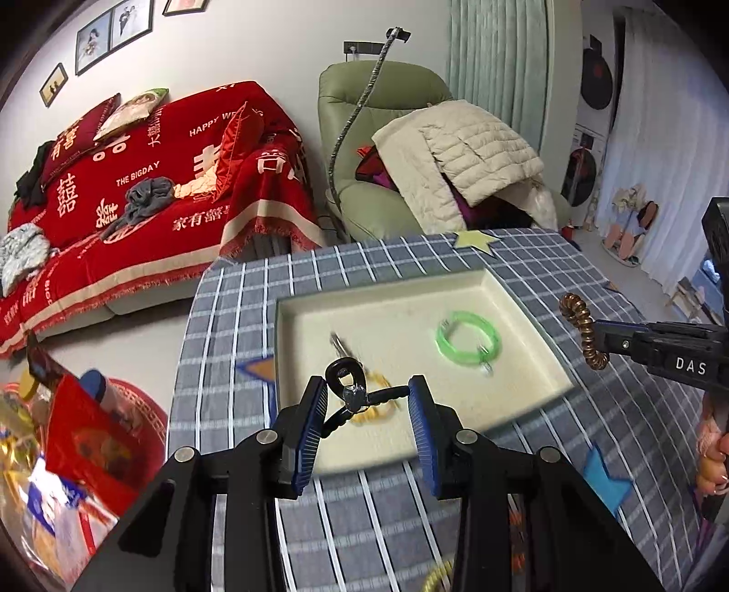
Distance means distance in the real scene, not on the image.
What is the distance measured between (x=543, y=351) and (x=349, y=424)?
0.760 ft

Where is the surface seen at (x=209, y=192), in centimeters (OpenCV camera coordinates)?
(-68.5, -51.6, 99.9)

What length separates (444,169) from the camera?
659 mm

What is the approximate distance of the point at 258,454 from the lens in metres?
0.066

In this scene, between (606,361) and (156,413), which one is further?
(156,413)

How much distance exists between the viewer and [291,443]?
2.85 inches

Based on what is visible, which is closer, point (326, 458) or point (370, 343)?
point (326, 458)

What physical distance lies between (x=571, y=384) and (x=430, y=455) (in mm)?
255

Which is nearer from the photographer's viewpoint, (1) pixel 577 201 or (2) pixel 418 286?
(2) pixel 418 286

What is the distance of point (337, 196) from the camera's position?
818 millimetres

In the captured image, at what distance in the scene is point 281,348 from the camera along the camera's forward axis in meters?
0.293

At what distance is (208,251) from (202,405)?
77.0 cm

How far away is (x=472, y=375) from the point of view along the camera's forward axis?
0.925 ft

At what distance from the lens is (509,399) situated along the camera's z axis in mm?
259

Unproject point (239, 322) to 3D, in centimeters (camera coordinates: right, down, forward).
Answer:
(-16.9, 1.4, 34.3)

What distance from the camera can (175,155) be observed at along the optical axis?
3.400 ft

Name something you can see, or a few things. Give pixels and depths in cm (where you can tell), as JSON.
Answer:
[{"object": "tray", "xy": [501, 398], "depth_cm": 26.1}, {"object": "black cord", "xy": [365, 403]}]

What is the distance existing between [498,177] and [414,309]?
49.9cm
